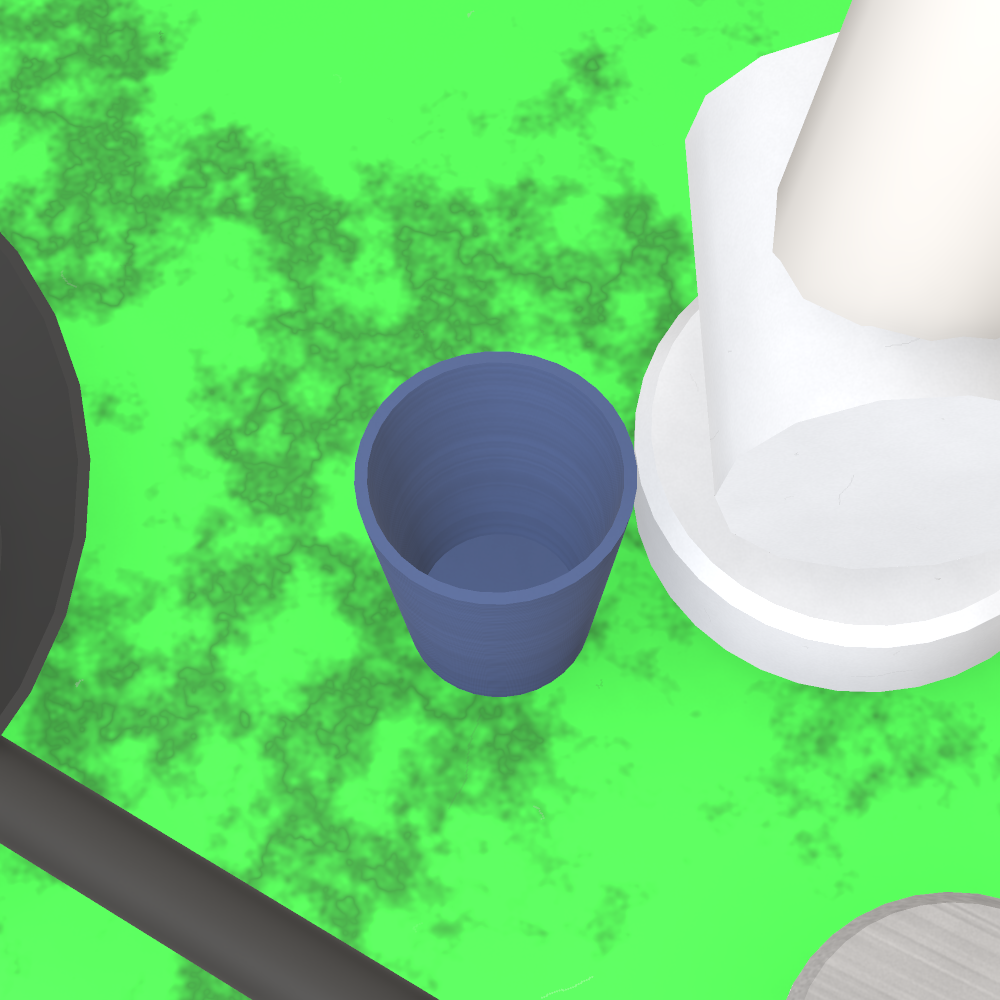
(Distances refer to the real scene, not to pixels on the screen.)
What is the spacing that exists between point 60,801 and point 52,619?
48 millimetres

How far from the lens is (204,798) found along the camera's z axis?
871 mm

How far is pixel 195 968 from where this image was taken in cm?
85.2

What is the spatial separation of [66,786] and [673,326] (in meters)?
0.194

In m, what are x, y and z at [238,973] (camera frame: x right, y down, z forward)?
(-0.058, 0.106, 0.793)

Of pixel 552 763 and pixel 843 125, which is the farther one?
pixel 552 763

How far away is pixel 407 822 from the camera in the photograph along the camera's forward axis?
34.17 inches

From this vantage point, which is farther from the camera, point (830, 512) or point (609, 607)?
point (609, 607)

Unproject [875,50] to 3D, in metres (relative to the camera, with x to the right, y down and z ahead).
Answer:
(0.075, -0.089, 0.707)

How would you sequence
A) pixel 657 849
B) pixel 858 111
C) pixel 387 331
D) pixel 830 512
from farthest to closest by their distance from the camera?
1. pixel 387 331
2. pixel 657 849
3. pixel 830 512
4. pixel 858 111

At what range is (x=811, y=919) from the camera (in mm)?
856

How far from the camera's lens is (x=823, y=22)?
969 millimetres

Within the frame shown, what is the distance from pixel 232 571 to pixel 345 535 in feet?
0.099

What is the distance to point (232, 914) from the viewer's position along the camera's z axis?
0.796m

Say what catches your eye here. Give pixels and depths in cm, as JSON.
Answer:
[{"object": "cup", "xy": [496, 514], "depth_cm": 89.0}]

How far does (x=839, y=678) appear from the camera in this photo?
87.1cm

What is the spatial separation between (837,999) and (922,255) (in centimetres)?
18.0

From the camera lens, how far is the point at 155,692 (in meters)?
0.884
